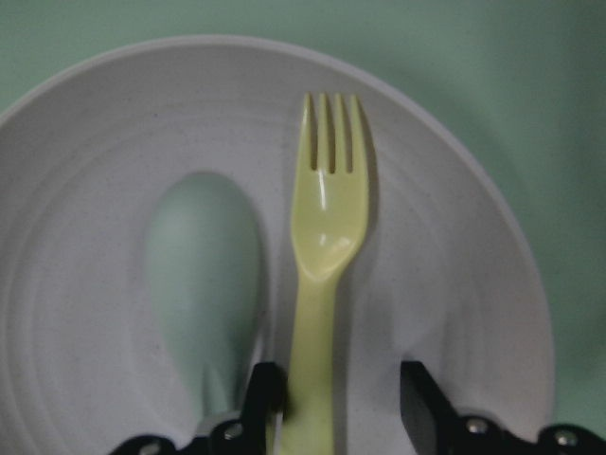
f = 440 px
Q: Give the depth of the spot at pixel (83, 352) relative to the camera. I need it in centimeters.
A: about 16.1 centimeters
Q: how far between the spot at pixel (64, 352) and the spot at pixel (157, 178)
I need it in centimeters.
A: about 7.4 centimeters
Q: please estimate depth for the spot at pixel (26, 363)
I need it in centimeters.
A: about 16.1 centimeters
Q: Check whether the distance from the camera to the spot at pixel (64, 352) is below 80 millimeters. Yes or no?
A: no
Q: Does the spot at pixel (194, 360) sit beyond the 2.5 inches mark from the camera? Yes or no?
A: yes
